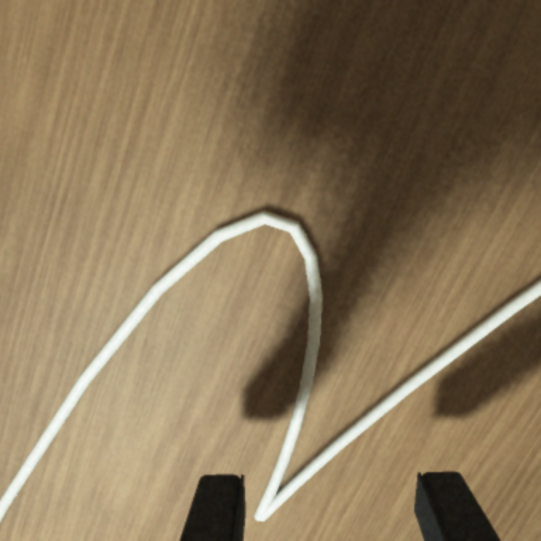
how far left or right do the fingers have to go to be in line with the spot at pixel (161, 100)
Answer: left 1.5 in
I want to know the distance between the gripper fingertips and the spot at pixel (130, 258).
Answer: approx. 2.9 in
Using the camera on my hand, how far up or down is the spot at pixel (161, 100) from where I point?
Answer: up 3.5 in
